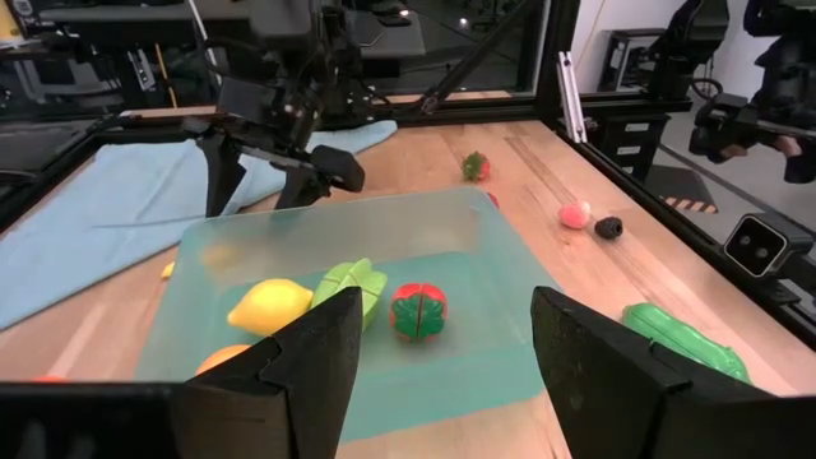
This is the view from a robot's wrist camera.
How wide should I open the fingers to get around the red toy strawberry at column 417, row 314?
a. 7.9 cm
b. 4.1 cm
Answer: b.
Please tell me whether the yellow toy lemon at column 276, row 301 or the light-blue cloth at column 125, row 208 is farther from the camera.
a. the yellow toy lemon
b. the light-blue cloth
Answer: b.
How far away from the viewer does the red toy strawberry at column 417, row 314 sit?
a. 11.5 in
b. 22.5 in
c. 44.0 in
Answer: a.
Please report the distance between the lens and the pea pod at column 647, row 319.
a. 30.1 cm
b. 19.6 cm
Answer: a.
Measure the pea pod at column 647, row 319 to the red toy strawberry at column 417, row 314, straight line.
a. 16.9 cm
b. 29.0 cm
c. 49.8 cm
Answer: a.
